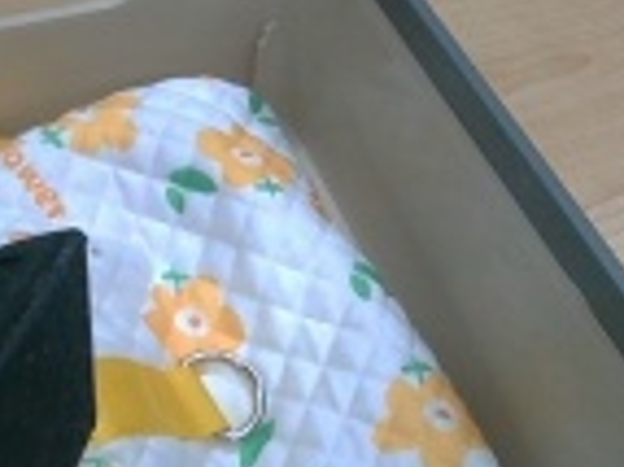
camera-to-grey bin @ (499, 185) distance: 8.8 inches.
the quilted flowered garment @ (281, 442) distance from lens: 9.2 inches.
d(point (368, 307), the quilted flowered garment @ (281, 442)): 1.6 inches.
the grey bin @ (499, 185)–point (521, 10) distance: 7.5 inches.
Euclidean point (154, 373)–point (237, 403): 1.0 inches.
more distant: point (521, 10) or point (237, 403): Point (521, 10).
